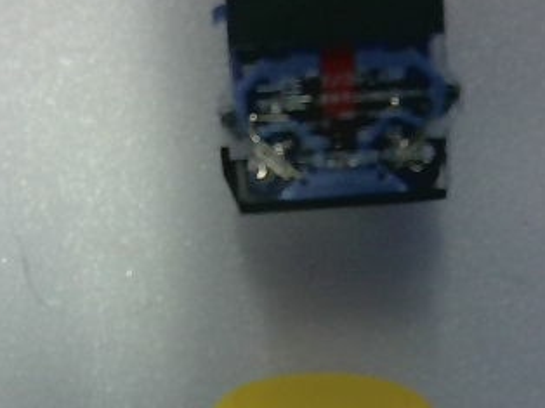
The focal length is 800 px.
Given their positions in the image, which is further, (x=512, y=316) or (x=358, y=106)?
(x=512, y=316)

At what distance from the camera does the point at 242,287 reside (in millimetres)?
183

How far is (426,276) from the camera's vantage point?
18.4 centimetres

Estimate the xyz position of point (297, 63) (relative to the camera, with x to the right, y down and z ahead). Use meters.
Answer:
(0.004, -0.025, 0.145)

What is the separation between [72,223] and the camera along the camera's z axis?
18.1 centimetres

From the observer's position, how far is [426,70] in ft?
0.479

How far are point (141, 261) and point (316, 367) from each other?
4.7 cm

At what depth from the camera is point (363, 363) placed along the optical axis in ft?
0.604

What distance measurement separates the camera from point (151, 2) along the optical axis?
181 mm

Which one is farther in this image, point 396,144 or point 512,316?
point 512,316

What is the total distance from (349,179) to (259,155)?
0.017 m

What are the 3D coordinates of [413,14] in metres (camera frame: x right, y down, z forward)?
(0.025, -0.033, 0.144)

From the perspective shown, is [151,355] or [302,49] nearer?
[302,49]

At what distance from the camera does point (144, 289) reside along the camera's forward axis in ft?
0.598

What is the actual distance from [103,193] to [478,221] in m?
0.085

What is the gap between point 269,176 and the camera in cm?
14.8

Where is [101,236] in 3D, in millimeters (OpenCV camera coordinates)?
(-39, 8, 182)

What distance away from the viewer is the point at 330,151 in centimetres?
14.8

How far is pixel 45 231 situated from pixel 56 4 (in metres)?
0.050

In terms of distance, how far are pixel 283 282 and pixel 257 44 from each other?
0.061 meters
